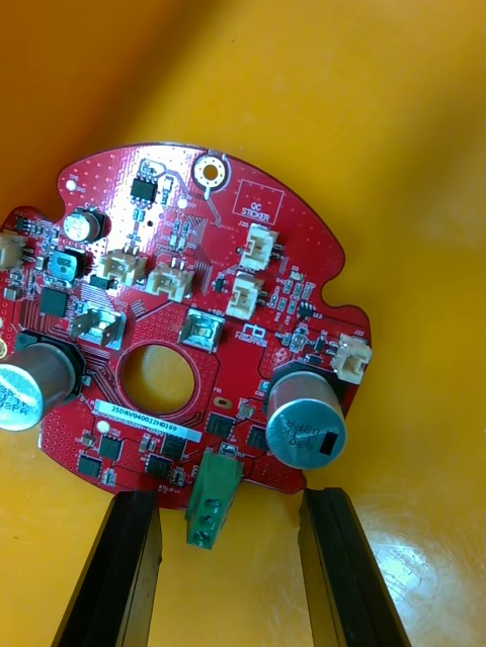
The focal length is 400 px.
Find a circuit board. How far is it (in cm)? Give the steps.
Pixel: (228, 268)
Edge pixels: (159, 145), (202, 454)
Span in the image = sqrt((202 - 159)**2 + (454 - 145)**2) = 312 px
Real span ~ 7.4 cm
Depth = focal length * real span / span in the image = 400 * 7.4 / 312 = 9.5 cm
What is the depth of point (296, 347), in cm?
9.1
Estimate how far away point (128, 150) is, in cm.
8.4
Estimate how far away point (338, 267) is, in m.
0.086
